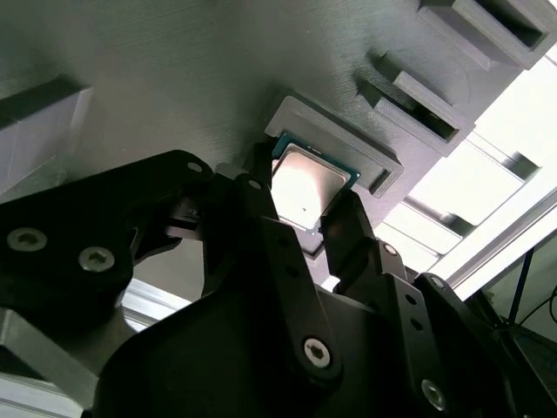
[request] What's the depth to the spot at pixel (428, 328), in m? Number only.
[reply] 0.085
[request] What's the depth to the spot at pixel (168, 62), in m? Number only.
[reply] 0.133
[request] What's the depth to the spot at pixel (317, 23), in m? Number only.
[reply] 0.125
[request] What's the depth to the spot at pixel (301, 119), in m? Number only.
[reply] 0.133
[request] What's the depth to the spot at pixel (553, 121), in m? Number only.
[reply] 0.150
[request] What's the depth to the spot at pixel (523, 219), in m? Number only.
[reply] 0.177
